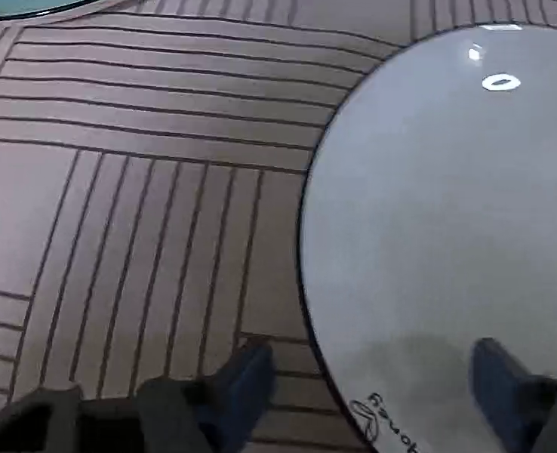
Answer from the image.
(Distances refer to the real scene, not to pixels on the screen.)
Input: how far pixel (385, 23) from pixel (540, 7)
Output: approximately 9.4 cm
Input: Based on this photo, what's the distance between pixel (438, 16) and pixel (115, 328)?
Output: approximately 20.1 cm
Input: Can you see whether pixel (540, 7) or pixel (330, 436) is farther from the camera?
Output: pixel (540, 7)
